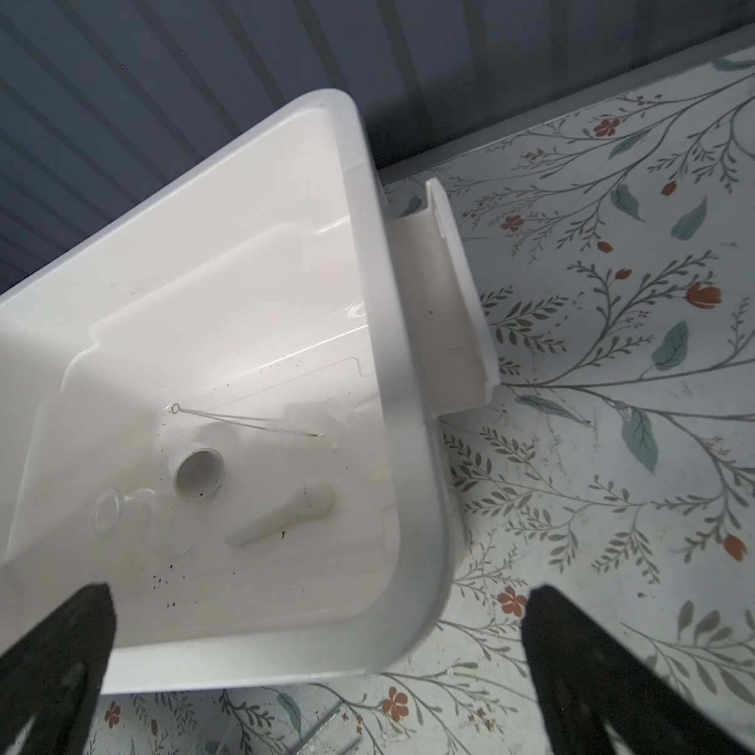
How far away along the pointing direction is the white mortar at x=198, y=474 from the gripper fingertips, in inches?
About 8.7 in.
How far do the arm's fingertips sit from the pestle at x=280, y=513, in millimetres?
About 249 mm.
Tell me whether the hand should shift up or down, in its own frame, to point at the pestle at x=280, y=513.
Down.
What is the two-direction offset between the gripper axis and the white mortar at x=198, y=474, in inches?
Left by 3.8 in, down by 5.9 in.
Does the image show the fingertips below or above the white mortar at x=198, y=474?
Below.
